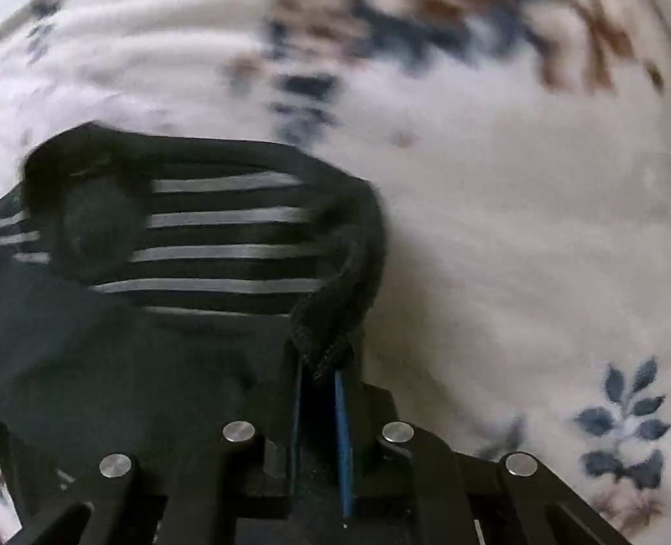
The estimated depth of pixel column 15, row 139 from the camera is 30.4cm.
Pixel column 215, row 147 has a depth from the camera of 18.7cm.
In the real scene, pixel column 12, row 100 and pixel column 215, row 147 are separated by 34.5cm, point to point.
